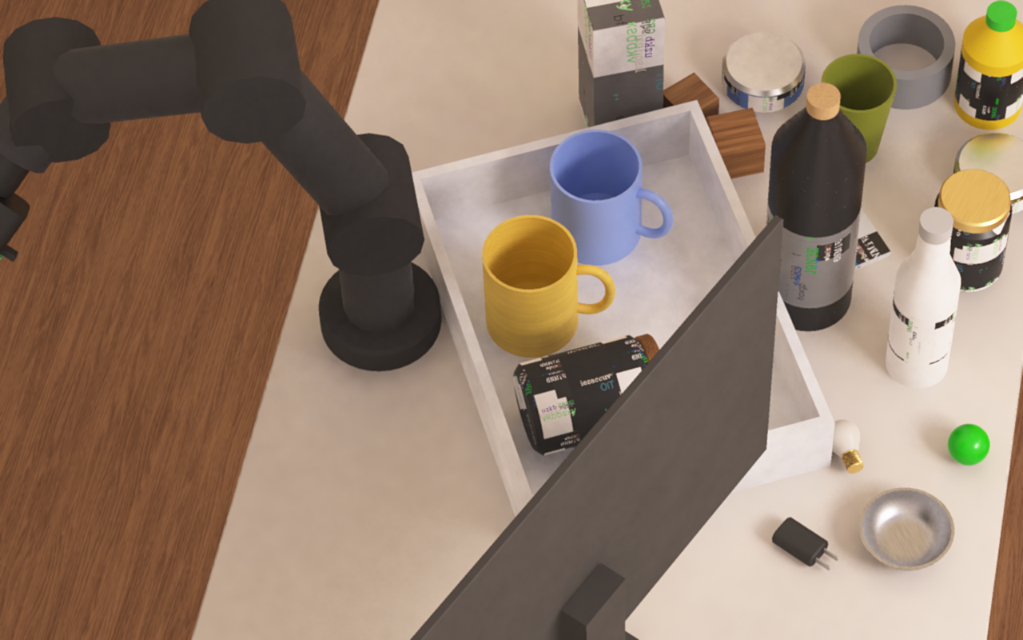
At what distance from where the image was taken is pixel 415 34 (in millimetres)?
3280

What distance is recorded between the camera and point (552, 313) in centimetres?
298.9

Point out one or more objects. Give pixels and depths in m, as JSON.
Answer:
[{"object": "jar", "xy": [977, 225], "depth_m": 2.984}]

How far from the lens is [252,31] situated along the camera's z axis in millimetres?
2688

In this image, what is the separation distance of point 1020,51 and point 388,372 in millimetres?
701

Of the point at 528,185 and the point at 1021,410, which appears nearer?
the point at 528,185

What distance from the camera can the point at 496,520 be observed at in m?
2.943

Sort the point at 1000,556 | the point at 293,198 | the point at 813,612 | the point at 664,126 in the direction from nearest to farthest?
the point at 813,612 < the point at 664,126 < the point at 1000,556 < the point at 293,198

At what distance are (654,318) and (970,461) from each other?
34.3 cm

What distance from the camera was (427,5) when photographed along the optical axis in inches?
130.01

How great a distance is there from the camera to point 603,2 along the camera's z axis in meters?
3.046

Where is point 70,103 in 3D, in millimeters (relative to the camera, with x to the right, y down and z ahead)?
(-396, -194, 2817)

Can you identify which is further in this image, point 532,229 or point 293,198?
point 293,198

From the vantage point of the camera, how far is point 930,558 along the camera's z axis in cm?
289.6

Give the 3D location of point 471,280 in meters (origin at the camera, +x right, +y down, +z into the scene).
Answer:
(-0.039, -0.039, 3.096)

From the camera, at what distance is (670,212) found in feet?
10.003

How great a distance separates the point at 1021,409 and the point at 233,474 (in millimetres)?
1020

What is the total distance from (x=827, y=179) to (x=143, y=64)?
627 millimetres
